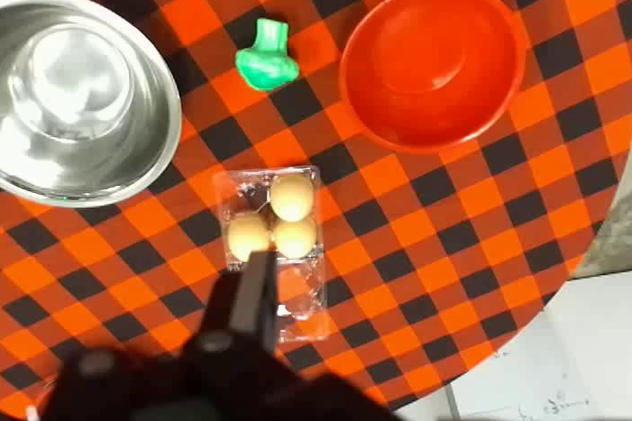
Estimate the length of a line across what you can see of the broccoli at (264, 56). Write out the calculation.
Actual span ≈ 5.9 cm
Edges: (256, 22), (273, 89)
Apparent span = √((273 - 256)² + (89 - 22)²) = 69 px
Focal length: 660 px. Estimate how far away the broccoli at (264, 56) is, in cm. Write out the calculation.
Depth = focal length × actual span / apparent span = 660 × 5.9 / 69 = 56.4 cm
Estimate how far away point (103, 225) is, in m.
0.70
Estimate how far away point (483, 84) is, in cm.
60.1
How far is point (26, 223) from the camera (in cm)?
68.9
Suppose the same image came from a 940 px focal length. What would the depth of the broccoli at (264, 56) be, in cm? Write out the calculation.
Depth = focal length × actual span / apparent span = 940 × 5.9 / 69 = 80.4 cm
